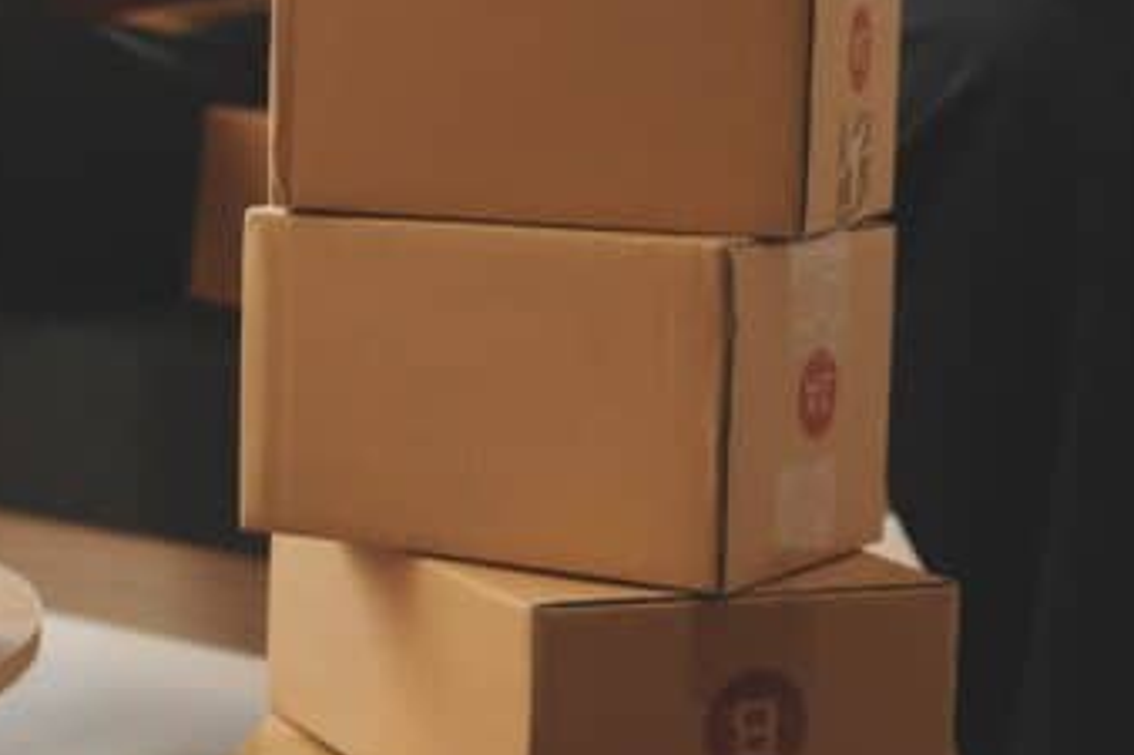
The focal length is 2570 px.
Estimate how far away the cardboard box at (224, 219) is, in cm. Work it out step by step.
Endpoints: (242, 108), (222, 306)
Physical span: about 12.8 cm
Span in pixels = sqrt((242 - 222)^2 + (306 - 108)^2) = 199 px
Depth = focal length * physical span / span in pixels = 2570 * 12.8 / 199 = 165.3 cm
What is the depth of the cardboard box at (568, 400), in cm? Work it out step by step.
Endpoints: (240, 392), (887, 412)
Physical span: about 26.6 cm
Span in pixels = sqrt((887 - 240)^2 + (412 - 392)^2) = 647 px
Depth = focal length * physical span / span in pixels = 2570 * 26.6 / 647 = 105.7 cm
